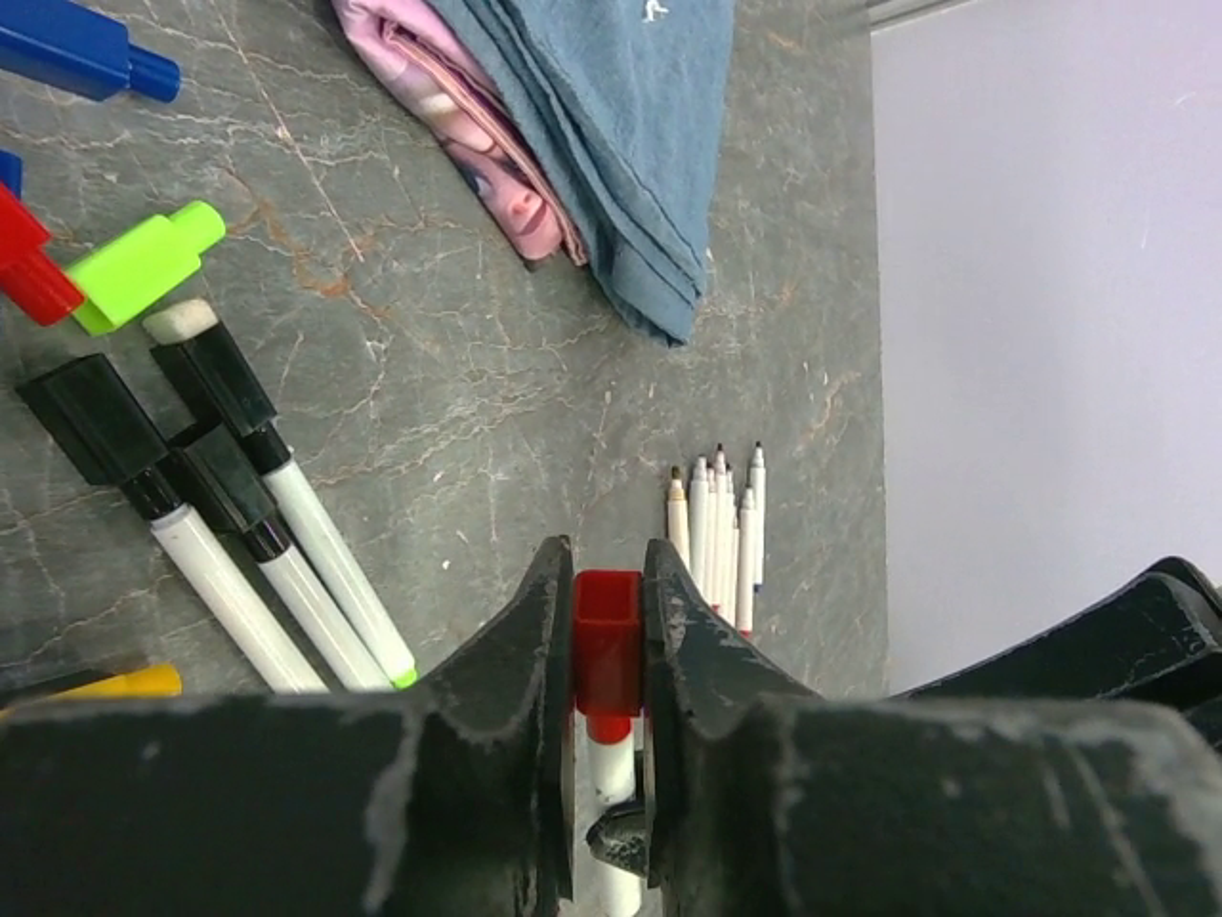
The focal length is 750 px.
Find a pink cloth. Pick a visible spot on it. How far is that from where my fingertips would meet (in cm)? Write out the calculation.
Where the fingertips would meet: pixel (610, 554), depth ≈ 14.9 cm
Pink cloth: pixel (405, 42), depth ≈ 20.1 cm
Forward = object depth - fingertip depth = 20.1 - 14.9 = 5.2 cm
Right of the fingertips ≈ -5.7 cm
Down from the fingertips ≈ -13.2 cm
Total distance = √(forward² + right² + down²) = √(5.2² + (-5.7)² + (-13.2)²) = 15.3 cm
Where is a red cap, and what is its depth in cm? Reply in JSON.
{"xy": [35, 285], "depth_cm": 12.2}
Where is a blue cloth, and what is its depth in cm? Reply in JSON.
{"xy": [613, 94], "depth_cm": 24.4}
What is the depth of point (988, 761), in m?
0.033
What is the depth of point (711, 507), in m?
0.372
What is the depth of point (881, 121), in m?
0.765
